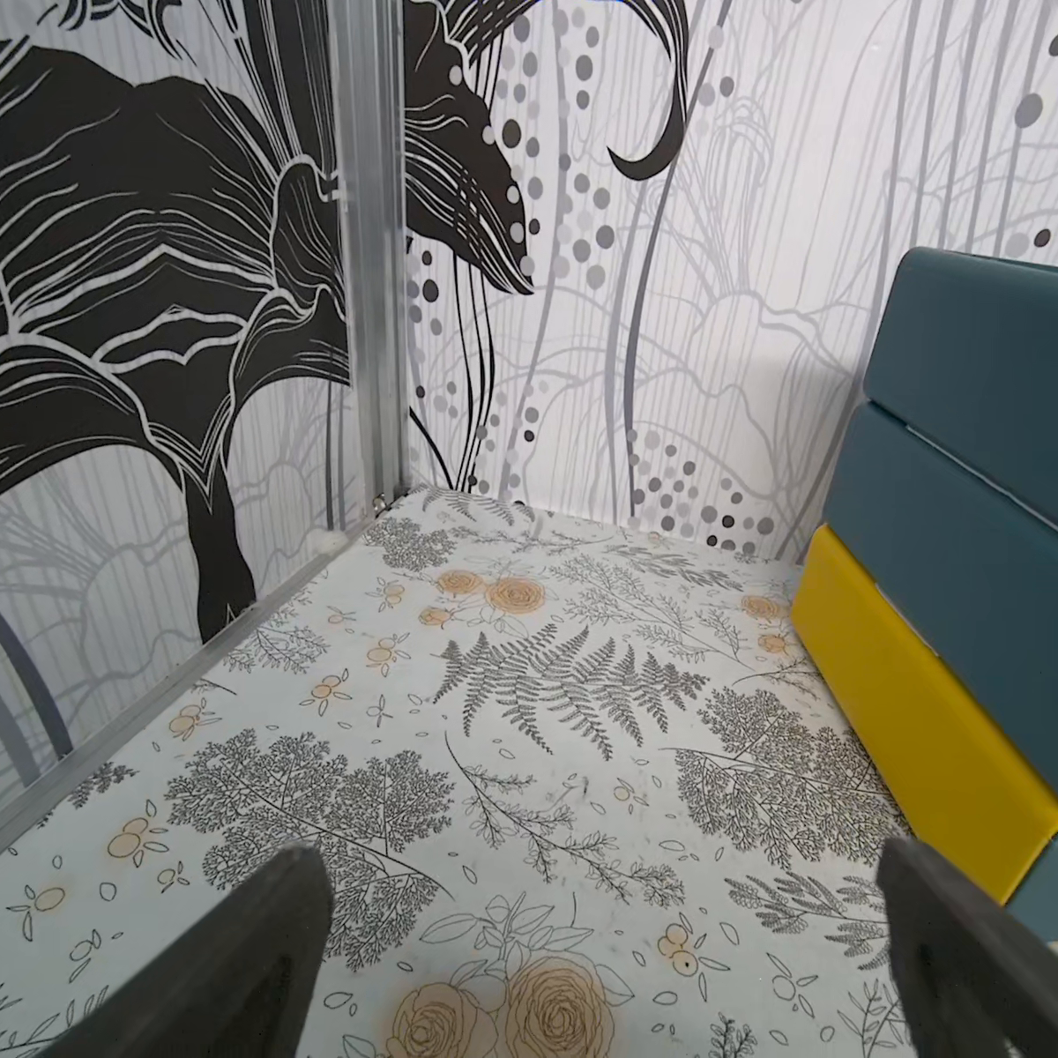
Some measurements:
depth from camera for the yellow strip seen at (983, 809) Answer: around 23.2cm
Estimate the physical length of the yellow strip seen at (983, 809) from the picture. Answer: around 18.7cm
